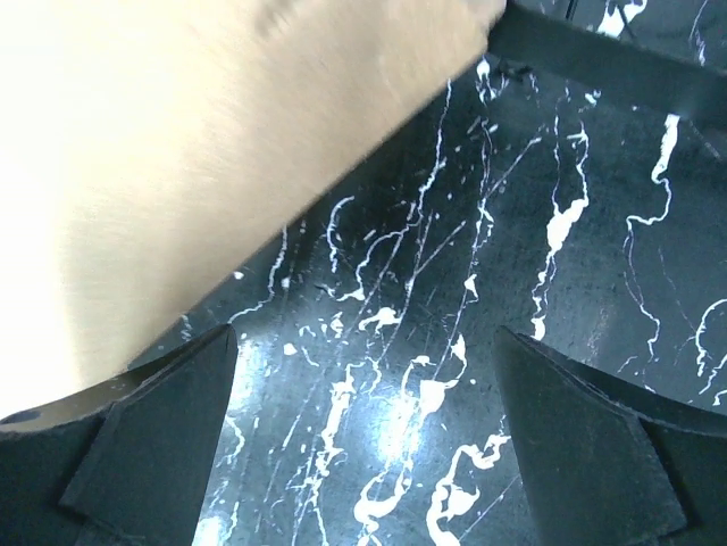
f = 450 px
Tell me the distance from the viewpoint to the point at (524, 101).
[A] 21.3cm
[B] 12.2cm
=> [A] 21.3cm
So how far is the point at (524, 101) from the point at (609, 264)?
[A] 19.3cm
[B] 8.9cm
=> [B] 8.9cm
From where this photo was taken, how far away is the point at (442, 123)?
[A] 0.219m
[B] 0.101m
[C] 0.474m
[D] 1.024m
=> [A] 0.219m
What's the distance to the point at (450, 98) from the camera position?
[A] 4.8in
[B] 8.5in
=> [B] 8.5in
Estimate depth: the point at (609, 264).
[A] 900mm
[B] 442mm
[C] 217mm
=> [C] 217mm
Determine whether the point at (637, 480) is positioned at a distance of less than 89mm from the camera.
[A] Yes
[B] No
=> [A] Yes
